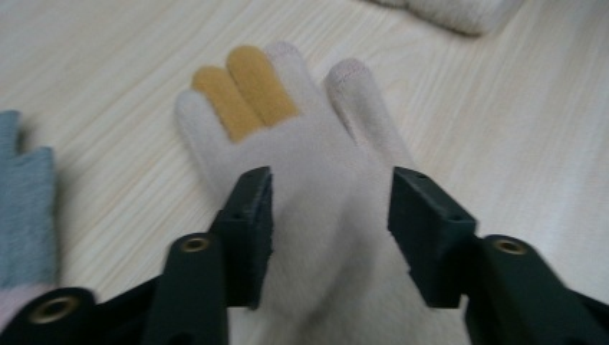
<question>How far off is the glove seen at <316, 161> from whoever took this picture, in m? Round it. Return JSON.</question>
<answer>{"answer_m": 0.15}</answer>
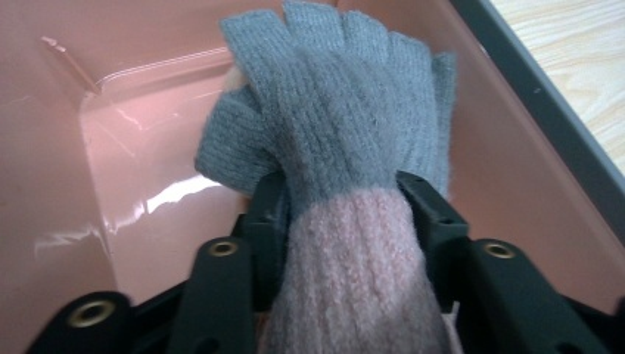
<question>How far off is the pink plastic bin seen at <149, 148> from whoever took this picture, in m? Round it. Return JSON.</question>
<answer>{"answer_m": 0.18}</answer>
